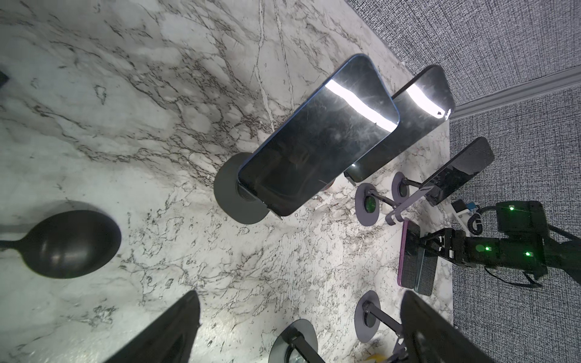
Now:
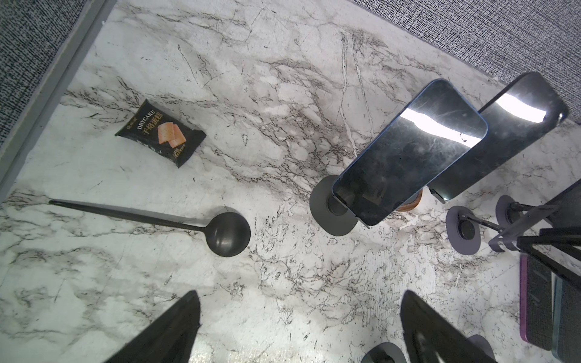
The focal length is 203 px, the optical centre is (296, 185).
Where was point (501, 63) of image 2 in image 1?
[408, 49]
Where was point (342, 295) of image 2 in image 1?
[254, 287]
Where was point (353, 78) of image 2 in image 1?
[272, 31]
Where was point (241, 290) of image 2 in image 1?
[109, 315]
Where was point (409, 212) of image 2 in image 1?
[324, 191]
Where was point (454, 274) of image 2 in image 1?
[358, 244]
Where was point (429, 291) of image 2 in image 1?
[337, 263]
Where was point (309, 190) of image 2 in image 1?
[212, 171]
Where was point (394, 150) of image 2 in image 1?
[310, 134]
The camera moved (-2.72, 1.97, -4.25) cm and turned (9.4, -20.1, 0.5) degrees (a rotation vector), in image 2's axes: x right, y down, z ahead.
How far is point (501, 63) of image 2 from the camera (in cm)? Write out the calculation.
Same point in image 1: (408, 49)
Lens distortion: small, but non-square pixels can throw off triangulation
Depth by eye ≈ 49.8 cm
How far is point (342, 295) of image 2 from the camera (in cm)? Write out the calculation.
Same point in image 1: (254, 287)
Lens distortion: small, but non-square pixels can throw off triangulation
Depth by eye ≈ 27.6 cm
